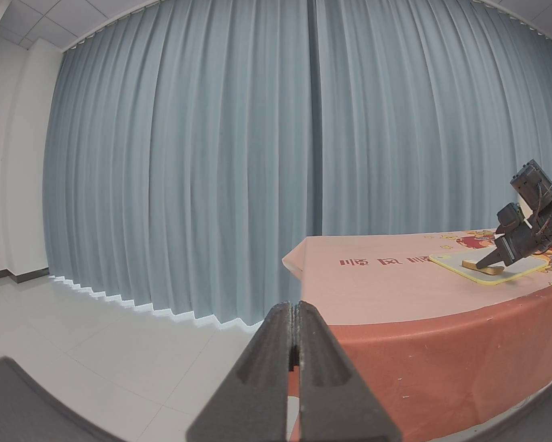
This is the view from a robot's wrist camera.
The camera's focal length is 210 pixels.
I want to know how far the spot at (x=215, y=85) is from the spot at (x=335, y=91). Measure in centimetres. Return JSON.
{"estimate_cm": 83}
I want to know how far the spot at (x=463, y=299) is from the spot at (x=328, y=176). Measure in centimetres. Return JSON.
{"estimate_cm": 103}
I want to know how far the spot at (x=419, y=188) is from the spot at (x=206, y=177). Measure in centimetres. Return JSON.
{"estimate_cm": 138}
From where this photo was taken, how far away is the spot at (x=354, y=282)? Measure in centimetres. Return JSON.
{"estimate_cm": 36}
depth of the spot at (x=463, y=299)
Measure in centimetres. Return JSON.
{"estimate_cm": 23}
